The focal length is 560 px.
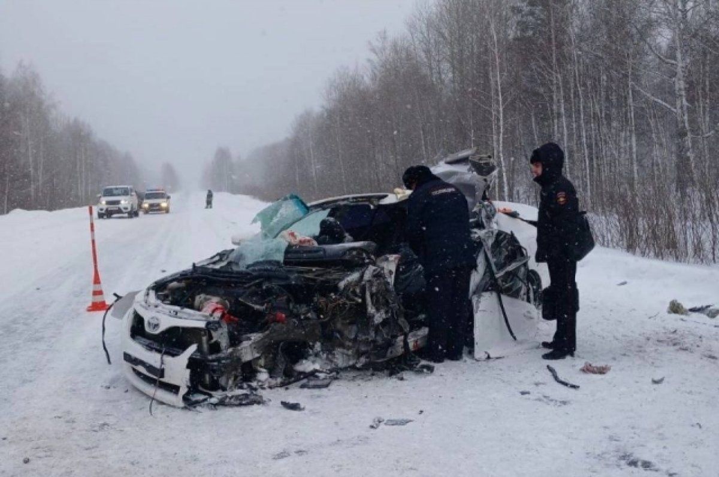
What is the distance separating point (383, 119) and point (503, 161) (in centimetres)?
1586

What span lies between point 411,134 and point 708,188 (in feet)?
88.6

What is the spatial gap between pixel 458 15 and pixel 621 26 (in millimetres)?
11250

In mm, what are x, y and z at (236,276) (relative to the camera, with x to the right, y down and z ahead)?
(-1010, 310, 4562)

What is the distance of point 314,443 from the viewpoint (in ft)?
10.9

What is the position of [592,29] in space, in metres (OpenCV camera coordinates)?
(10.18, -9.17, 24.31)

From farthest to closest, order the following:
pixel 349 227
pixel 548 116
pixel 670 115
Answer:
pixel 670 115 → pixel 548 116 → pixel 349 227

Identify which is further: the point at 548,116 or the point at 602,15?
the point at 548,116

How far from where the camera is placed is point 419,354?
199 inches

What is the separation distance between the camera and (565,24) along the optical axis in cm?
2423

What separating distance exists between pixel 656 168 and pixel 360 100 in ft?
78.4

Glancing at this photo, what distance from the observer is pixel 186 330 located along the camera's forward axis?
408 centimetres

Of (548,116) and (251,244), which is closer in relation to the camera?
(251,244)

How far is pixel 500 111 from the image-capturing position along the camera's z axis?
2320 cm

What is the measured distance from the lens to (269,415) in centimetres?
377

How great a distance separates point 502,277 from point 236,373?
2.68m

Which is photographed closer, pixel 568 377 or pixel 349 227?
pixel 568 377

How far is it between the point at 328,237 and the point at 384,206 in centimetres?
83

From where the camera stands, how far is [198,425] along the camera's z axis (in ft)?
11.9

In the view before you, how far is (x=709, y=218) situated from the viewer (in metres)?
8.30

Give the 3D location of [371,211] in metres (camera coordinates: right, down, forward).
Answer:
(0.14, -0.31, 6.37)

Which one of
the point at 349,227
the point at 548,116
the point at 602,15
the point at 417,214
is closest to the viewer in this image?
the point at 417,214

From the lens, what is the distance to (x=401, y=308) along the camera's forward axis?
4582 millimetres
